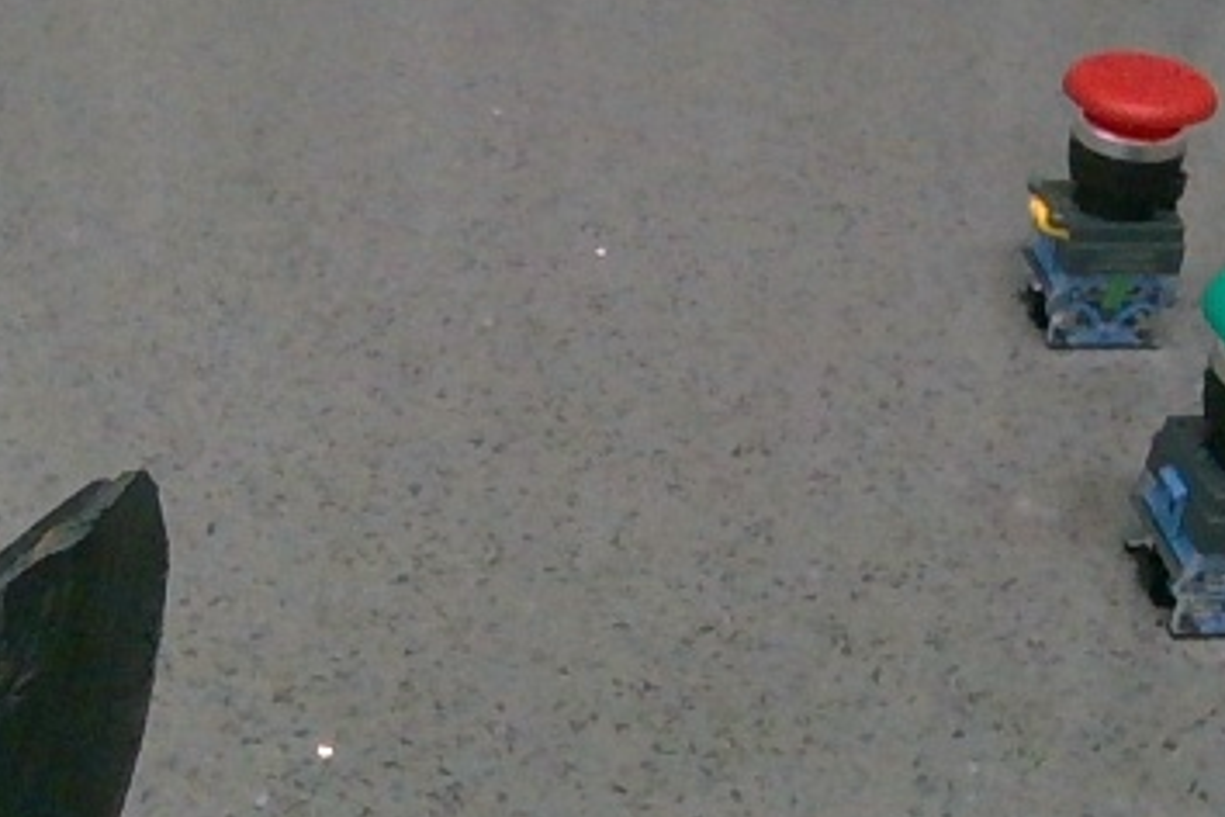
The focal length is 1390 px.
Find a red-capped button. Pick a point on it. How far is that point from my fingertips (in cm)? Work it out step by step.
Where the fingertips would meet: pixel (704, 505), depth ≈ 10.2 cm
Red-capped button: pixel (1133, 91), depth ≈ 35.9 cm
Forward = object depth - fingertip depth = 35.9 - 10.2 = 25.7 cm
Right of the fingertips ≈ 13.4 cm
Down from the fingertips ≈ -5.3 cm
Straight-line distance = √(forward² + right² + down²) = √(25.7² + 13.4² + (-5.3)²) = 29.5 cm
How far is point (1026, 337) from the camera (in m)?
0.40
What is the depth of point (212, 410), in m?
0.36
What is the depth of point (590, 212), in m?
0.46
